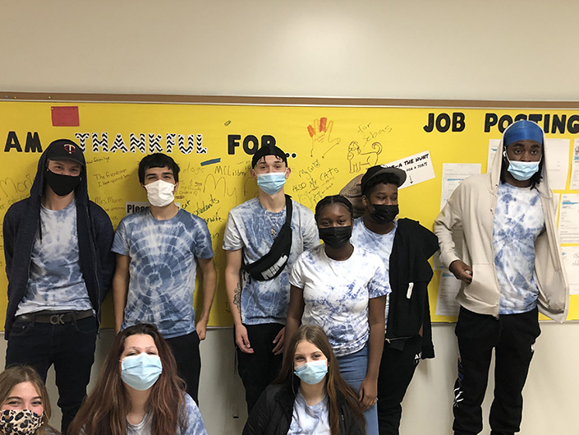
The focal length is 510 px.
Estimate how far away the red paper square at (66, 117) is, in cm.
251.2
